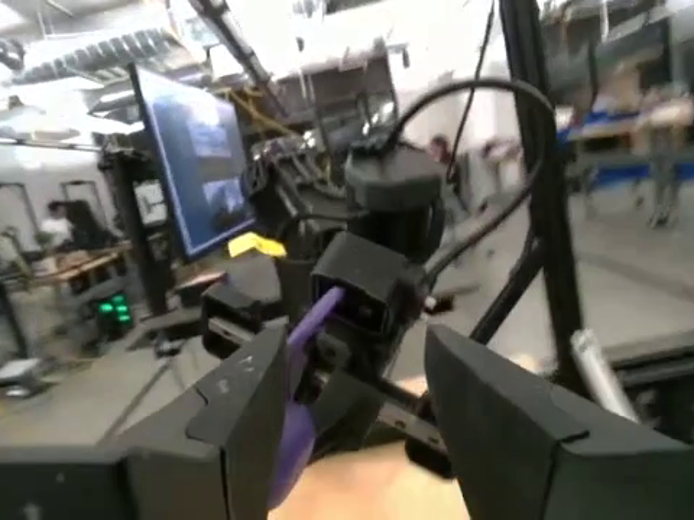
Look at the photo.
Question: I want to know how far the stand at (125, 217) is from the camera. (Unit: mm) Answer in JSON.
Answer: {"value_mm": 1053}

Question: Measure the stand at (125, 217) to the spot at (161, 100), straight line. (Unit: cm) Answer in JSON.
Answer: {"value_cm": 28.0}

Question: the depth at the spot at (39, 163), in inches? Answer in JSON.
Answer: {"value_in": 181.8}

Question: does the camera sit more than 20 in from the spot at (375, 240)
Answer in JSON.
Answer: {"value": false}

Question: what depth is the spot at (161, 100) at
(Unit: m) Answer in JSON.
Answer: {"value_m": 0.982}

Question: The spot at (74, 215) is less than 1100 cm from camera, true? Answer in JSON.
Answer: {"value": true}

